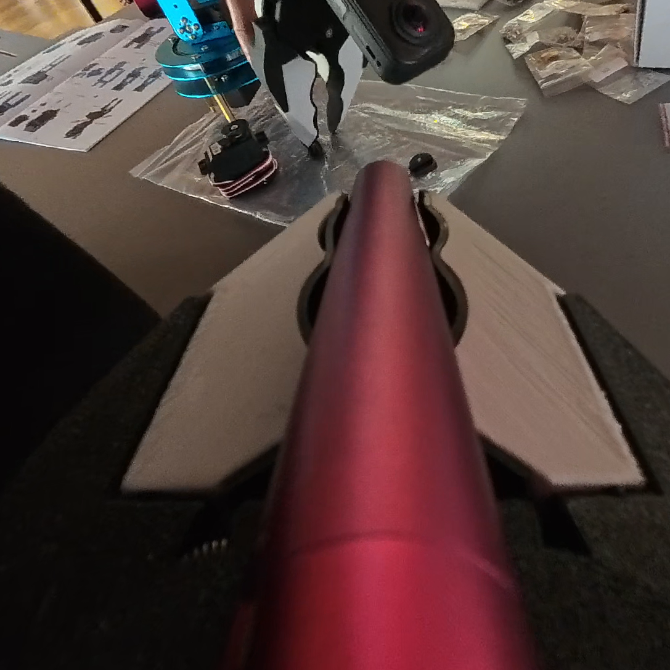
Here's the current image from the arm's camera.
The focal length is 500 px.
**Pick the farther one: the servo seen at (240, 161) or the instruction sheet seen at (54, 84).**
The instruction sheet, it's more distant.

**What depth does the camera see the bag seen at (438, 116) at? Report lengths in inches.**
Maybe 14.0 inches.

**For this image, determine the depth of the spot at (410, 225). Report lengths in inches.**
4.2 inches, roughly.

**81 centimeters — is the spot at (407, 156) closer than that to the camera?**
yes

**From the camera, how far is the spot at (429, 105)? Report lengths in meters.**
Close to 0.368 meters.

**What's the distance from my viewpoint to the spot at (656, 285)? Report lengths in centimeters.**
22.6 centimeters.

